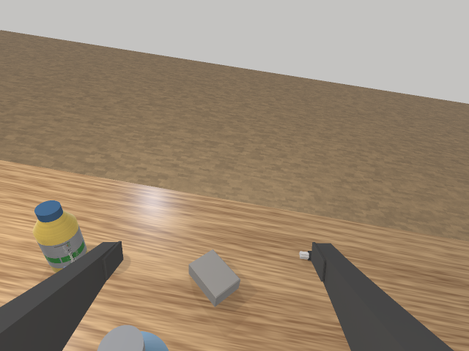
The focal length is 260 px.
Q1. What's the horizontal offset of the bottle located at (58, 235) from the tool tip in this view, in millimeters?
A1. For the bottle located at (58, 235): 238 mm left.

Q2. What's the horizontal offset of the block located at (214, 277) from the tool tip in this view, in millimeters?
A2. For the block located at (214, 277): 25 mm left.

Q3. What's the horizontal offset of the spot at (272, 338) from the tool tip in this view, in millimeters?
A3. For the spot at (272, 338): 59 mm right.

Q4. What's the horizontal offset of the spot at (243, 268) from the tool tip in this view, in millimeters?
A4. For the spot at (243, 268): 21 mm right.

Q5. What's the horizontal offset of the spot at (105, 338) from the tool tip in this view, in millimeters?
A5. For the spot at (105, 338): 83 mm left.

Q6. Am I supposed to move up or down in my camera frame to point at the block located at (214, 277)?
A6. It's down.

